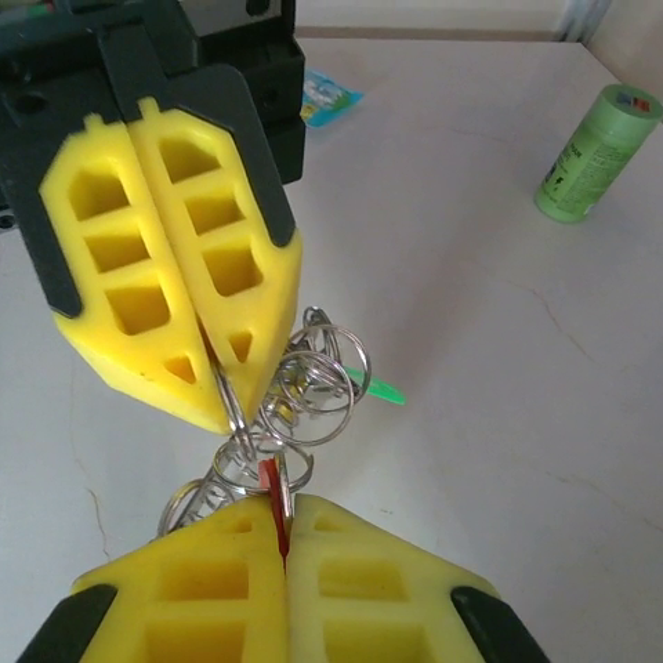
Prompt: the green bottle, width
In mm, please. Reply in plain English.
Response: The green bottle has a width of 47mm.

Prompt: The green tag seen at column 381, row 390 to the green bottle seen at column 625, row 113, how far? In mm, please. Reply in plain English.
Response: Going straight from the green tag seen at column 381, row 390 to the green bottle seen at column 625, row 113 covers 284mm.

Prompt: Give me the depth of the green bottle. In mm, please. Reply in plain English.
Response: The green bottle sits 405mm from the camera.

